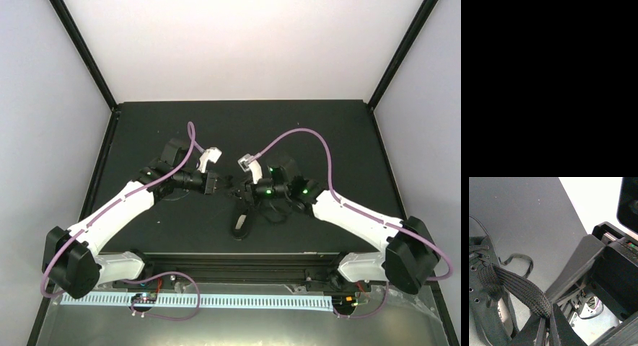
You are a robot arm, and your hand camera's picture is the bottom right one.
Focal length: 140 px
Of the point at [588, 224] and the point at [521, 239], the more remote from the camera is the point at [588, 224].
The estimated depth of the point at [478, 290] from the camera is 21.5 centimeters.
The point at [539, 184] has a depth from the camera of 47.9 centimeters.
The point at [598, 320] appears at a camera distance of 55.9 centimeters.
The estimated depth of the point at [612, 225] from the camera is 12.6 centimeters.
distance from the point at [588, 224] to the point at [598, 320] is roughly 43.3 centimeters
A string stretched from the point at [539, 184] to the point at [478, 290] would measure 41.8 centimeters.
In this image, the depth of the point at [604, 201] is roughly 59.1 centimeters.
